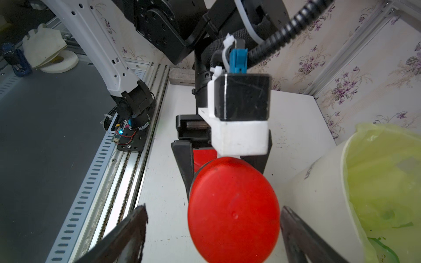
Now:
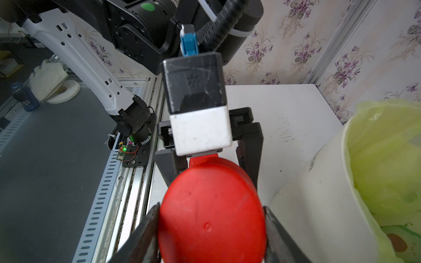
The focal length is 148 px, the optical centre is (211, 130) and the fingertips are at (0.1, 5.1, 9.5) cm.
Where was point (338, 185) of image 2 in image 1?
[334, 197]
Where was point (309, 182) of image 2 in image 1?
[303, 189]
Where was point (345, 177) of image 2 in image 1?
[341, 191]
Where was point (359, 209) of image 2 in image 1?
[351, 221]
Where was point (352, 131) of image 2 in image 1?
[351, 148]
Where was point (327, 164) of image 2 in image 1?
[324, 176]
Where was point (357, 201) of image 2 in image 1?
[350, 214]
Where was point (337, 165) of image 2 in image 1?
[335, 178]
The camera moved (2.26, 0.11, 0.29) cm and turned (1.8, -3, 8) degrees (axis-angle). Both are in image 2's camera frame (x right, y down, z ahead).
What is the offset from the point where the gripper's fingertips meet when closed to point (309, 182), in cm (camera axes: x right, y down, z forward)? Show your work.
In image 1: (303, 189)
Lens distortion: small, but non-square pixels can throw off triangulation
Depth by eye ~ 20.5 cm
Right of the camera ~ 13.5 cm
Down from the camera ~ 6.7 cm
Offset = (right, down, depth) - fingertips = (13.5, 6.7, 20.5) - (0.1, 5.1, 9.5) = (13.4, 1.6, 11.0) cm
Between the fingers? no
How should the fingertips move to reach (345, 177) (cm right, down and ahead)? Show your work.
In image 1: (341, 191)
Lens distortion: small
Corrected for the turn = (341, 191) rotated by (-1.8, 3, -8) degrees = (365, 179)
Parallax in x = 365 - 345 = 20 px
Pixels from centre = 365 - 211 = 154 px
Depth = (focal length * move right - pixels from centre * move ahead) / parallax = (148 * 2.26 - 154 * 0.29) / 20 = (334.48 - 44.66) / 20 = 289.82 / 20 = 14.5 cm
Right of the camera ~ 13.1 cm
Down from the camera ~ 4.3 cm
Offset = (right, down, depth) - fingertips = (13.1, 4.3, 14.5) - (0.1, 5.1, 9.5) = (13.0, -0.8, 5.0) cm
Between the fingers? no
